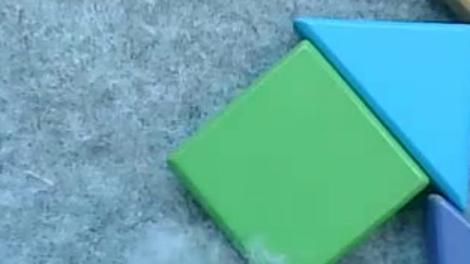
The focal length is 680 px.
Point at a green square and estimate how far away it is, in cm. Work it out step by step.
Position in the image: (296, 168)
Endpoints: (236, 99), (358, 242)
Size in pixels = √((358 - 236)² + (242 - 99)²) = 188 px
Actual size ≈ 3.4 cm
Distance = focal length × actual size / size in pixels = 680 × 3.4 / 188 = 12.3 cm
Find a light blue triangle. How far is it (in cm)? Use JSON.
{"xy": [413, 71], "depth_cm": 12.1}
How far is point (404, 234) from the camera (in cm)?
12.8
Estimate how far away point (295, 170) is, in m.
0.12
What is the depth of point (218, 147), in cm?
12.2
